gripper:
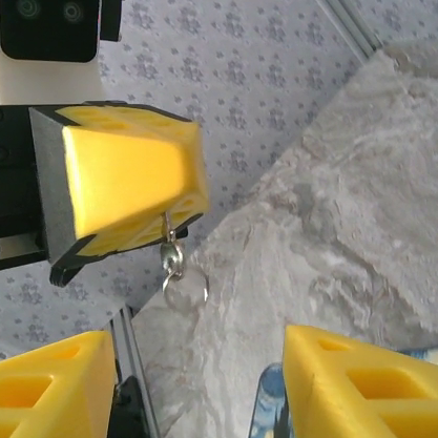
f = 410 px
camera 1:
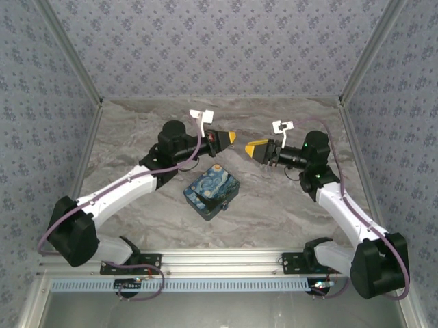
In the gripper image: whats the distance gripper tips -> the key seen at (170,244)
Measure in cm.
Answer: Approximately 4.7 cm
